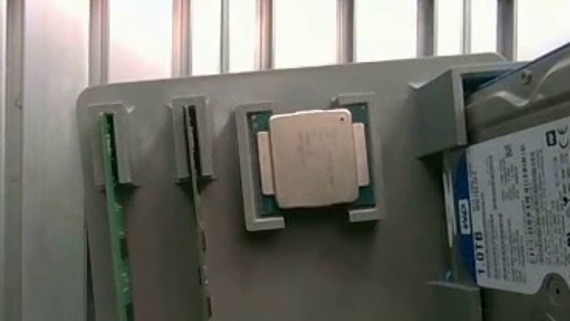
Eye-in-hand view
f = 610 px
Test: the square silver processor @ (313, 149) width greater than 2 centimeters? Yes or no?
yes
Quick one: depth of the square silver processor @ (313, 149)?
roughly 27.6 centimeters
